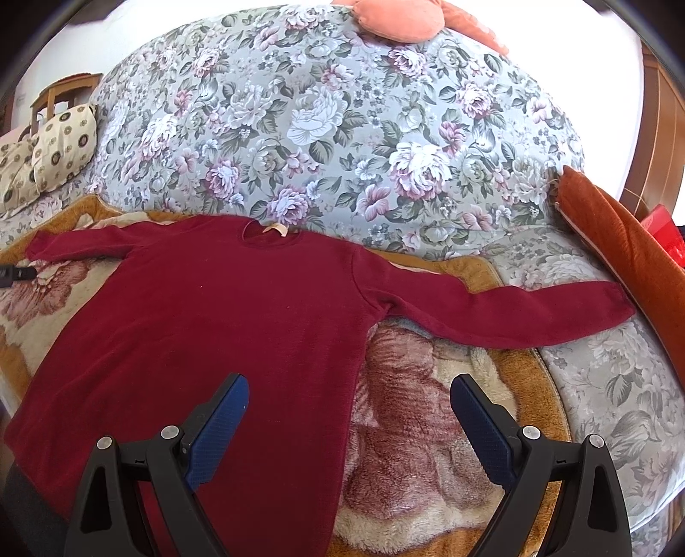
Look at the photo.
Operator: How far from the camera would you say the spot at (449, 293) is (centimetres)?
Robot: ~34.9cm
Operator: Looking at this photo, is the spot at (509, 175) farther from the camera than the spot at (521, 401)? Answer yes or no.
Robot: yes
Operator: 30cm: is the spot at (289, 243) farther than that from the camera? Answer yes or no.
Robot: yes
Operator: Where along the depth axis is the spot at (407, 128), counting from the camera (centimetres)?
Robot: ~41.5cm
